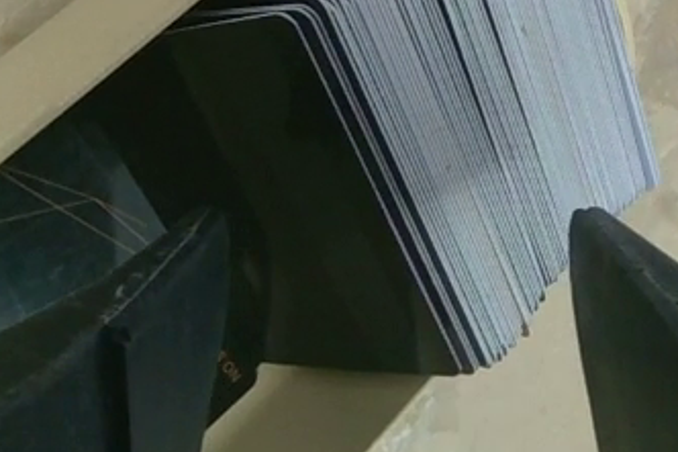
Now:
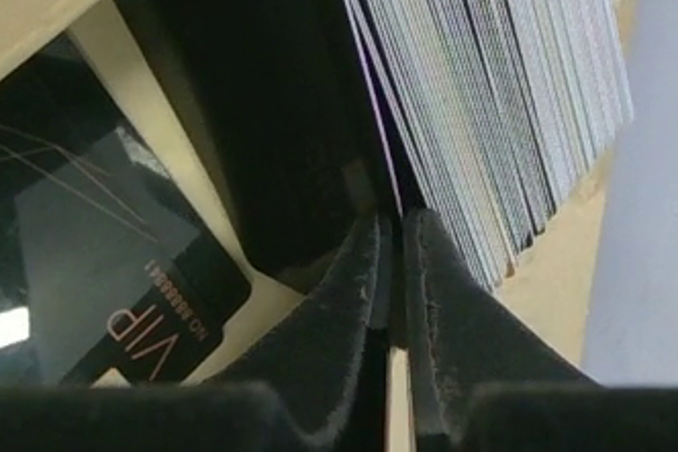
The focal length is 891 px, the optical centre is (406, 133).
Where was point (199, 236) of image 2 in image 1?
moved
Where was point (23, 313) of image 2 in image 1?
hidden
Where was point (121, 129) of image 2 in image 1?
moved
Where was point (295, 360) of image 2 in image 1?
on the gripper
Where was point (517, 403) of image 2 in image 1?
on the gripper
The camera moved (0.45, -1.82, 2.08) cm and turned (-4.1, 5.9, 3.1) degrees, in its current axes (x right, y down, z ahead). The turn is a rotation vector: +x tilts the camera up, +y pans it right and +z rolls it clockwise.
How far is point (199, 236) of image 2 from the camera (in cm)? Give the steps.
Same point in image 1: it moved, so can't triangulate
Estimated depth ≈ 18.7 cm
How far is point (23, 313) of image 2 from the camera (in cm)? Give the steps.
Same point in image 1: hidden, so can't triangulate
Estimated depth ≈ 16.2 cm
